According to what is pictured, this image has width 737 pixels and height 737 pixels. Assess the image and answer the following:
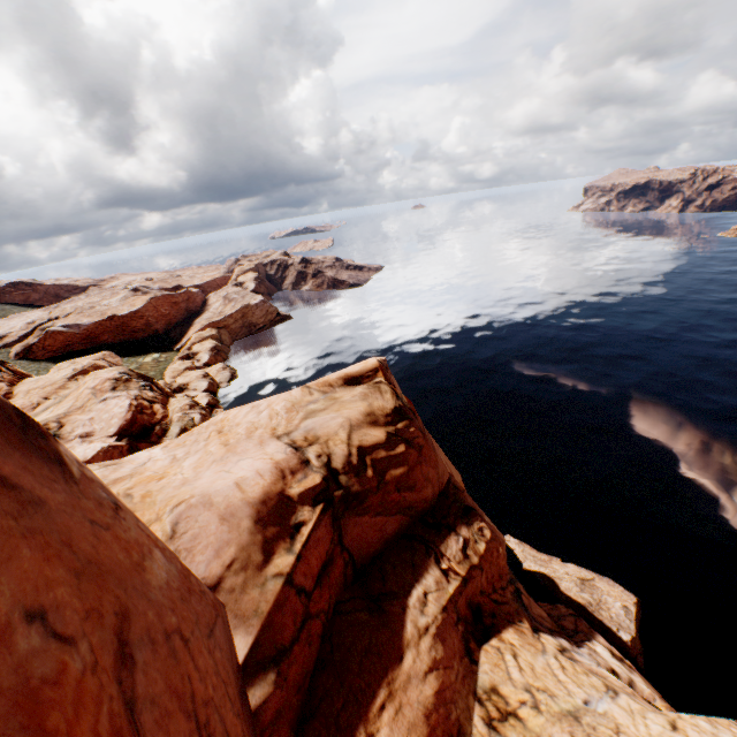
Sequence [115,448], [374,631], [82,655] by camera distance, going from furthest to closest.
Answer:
[115,448]
[374,631]
[82,655]

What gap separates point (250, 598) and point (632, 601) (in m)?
27.1

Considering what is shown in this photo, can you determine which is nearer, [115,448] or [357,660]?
[357,660]

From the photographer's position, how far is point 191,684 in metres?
4.02

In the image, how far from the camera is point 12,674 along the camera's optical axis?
2.12 metres

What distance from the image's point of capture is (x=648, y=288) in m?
78.0

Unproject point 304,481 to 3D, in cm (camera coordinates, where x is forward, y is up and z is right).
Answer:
(1315, -405, -228)

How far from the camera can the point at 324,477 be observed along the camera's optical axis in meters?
13.5

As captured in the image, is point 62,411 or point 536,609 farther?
point 62,411

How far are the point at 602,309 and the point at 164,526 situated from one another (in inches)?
3205

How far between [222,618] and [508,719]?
9.88 meters

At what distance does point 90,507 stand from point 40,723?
9.28 ft

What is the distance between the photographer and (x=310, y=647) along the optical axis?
1039cm

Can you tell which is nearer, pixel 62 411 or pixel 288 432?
pixel 288 432

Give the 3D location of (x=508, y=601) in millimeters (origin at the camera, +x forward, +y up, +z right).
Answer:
(14375, -9097, 5458)

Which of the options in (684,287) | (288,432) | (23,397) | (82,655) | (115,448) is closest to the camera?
(82,655)

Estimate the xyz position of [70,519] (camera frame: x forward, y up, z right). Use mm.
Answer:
(3729, -1532, -3012)

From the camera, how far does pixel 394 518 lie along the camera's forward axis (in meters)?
14.8

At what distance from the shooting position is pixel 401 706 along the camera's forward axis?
401 inches

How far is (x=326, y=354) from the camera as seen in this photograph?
7100cm

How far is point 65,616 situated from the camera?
2676mm

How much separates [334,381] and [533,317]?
213 ft

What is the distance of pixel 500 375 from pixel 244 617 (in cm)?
5104
